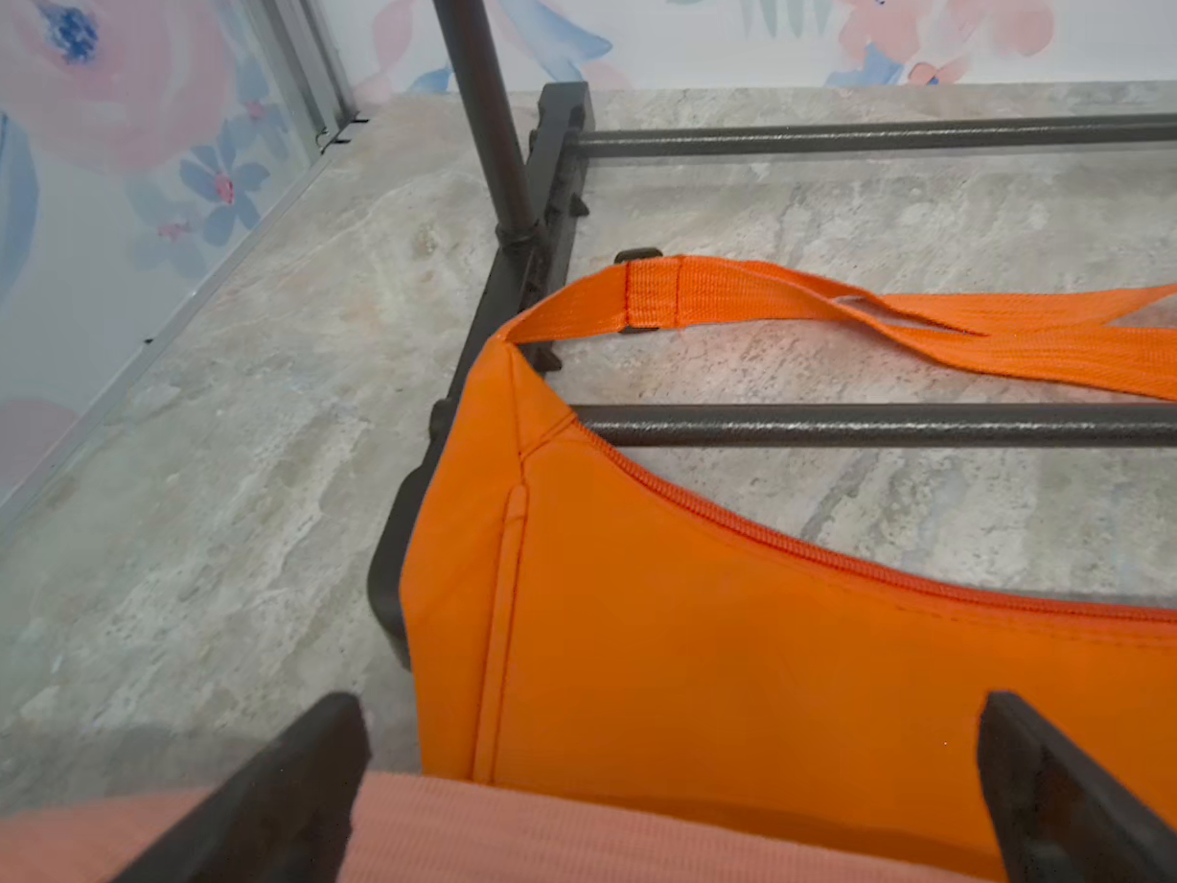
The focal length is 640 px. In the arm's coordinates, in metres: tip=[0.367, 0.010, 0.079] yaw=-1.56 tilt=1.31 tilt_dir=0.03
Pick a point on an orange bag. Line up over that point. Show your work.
Orange bag: pixel (657, 659)
Spot straight below the gripper: (689, 821)
Gap right in the image ≈ -0.007 m
Gap up in the image ≈ 0.029 m
Image right, in the arm's axes = (cos(yaw), sin(yaw)) = (cos(-1.56), sin(-1.56)) = (0.011, -1.000)
Image up, in the arm's axes = (-sin(yaw), cos(yaw)) = (1.000, 0.011)
Move = gap right × image right + gap up × image up = -0.007 × (0.011, -1.000) + 0.029 × (1.000, 0.011) = (0.029, 0.007) m
Target = tip + move = (0.367, 0.010) + (0.029, 0.007) = (0.396, 0.017) m
Length of the move = √(0.029² + 0.007²) = 0.030 m
Lined up before the move (within 0.02 m)? 0.030 ≥ 0.02, so no
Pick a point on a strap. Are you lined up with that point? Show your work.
Strap: pixel (1015, 335)
Spot straight below the gripper: (689, 821)
Gap right in the image ≈ 0.120 m
Gap up in the image ≈ 0.140 m
Image right, in the arm's axes = (cos(yaw), sin(yaw)) = (cos(-1.56), sin(-1.56)) = (0.011, -1.000)
Image up, in the arm's axes = (-sin(yaw), cos(yaw)) = (1.000, 0.011)
Move = gap right × image right + gap up × image up = 0.120 × (0.011, -1.000) + 0.140 × (1.000, 0.011) = (0.141, -0.118) m
Target = tip + move = (0.367, 0.010) + (0.141, -0.118) = (0.508, -0.108) m
Length of the move = √(0.141² + (-0.118)²) = 0.184 m
Lined up (within 0.02 m)? 0.184 ≥ 0.02, so no
